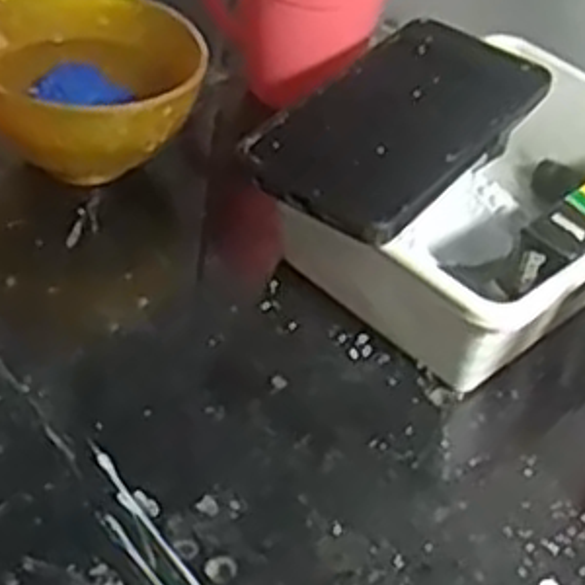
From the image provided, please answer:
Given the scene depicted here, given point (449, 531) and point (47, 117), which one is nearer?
point (449, 531)

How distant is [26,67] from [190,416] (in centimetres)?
21.0

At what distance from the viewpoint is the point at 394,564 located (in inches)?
16.87

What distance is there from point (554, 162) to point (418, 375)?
15.8 cm

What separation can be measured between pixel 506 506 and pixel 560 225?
0.115 m

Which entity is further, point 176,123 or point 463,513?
point 176,123

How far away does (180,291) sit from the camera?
0.523 m

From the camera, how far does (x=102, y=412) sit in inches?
18.16

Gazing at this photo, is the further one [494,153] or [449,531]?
[494,153]

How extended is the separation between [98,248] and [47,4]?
0.430 ft

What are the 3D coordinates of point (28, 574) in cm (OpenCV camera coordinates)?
(-9.0, 9.6, 40.5)

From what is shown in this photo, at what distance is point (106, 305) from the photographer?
1.680 ft

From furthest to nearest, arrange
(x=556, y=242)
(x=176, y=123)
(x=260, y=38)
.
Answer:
(x=260, y=38), (x=176, y=123), (x=556, y=242)

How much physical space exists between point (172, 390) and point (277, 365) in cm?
4.6

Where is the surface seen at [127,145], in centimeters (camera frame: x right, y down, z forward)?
(-7.4, -6.6, 52.4)

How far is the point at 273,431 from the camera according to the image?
1.534ft

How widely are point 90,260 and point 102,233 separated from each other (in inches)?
0.75

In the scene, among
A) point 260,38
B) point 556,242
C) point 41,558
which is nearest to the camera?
point 41,558

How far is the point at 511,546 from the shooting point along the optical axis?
0.442m

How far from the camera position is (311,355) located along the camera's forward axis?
0.501 metres

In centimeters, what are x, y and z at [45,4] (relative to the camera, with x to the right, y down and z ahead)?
(-12.1, -14.1, 57.4)

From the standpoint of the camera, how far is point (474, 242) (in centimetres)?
55.0

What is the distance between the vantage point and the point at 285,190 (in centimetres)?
47.7
